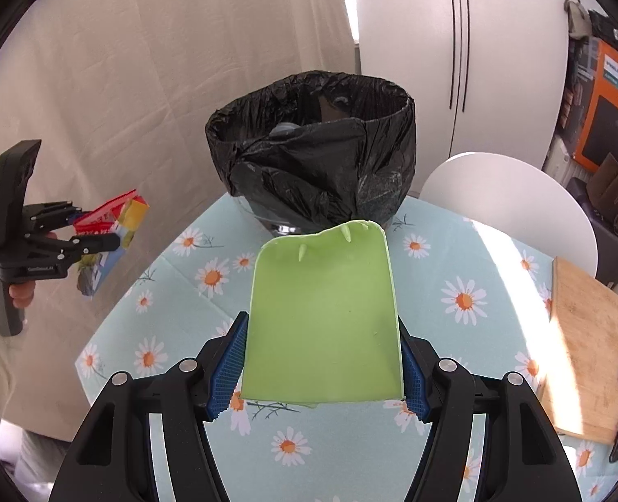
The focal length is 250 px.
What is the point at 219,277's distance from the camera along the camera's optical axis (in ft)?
1.11

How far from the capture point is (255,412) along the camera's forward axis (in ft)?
0.72

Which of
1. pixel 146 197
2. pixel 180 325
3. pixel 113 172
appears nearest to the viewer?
pixel 180 325

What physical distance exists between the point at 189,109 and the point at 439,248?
626 millimetres

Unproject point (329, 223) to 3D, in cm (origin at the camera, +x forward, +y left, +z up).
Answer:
(21.4, -1.7, 2.4)

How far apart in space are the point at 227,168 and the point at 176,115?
0.46m

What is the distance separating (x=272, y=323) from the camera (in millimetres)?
113

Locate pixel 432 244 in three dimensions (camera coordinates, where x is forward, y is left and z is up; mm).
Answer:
(318, -170, 9)

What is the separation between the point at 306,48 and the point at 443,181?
0.73 metres

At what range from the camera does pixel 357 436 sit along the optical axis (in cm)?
19.0

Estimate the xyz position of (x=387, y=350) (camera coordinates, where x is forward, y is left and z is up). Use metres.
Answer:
(0.089, -0.030, -0.039)

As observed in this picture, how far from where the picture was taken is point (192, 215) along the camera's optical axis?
654 mm

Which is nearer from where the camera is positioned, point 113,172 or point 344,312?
point 344,312

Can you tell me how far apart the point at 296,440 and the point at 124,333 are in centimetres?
30.0

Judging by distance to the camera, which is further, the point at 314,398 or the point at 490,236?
the point at 490,236

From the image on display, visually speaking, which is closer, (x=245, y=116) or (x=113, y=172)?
(x=245, y=116)

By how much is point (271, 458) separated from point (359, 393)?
0.626 feet

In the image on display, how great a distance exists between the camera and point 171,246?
15.85 inches

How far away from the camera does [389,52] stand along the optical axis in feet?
2.81

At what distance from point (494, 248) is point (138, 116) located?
728 mm

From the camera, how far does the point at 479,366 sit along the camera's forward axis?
205 mm

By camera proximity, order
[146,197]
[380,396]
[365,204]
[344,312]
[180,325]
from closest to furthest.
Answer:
[380,396], [344,312], [365,204], [180,325], [146,197]

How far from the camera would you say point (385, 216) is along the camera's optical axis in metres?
0.25
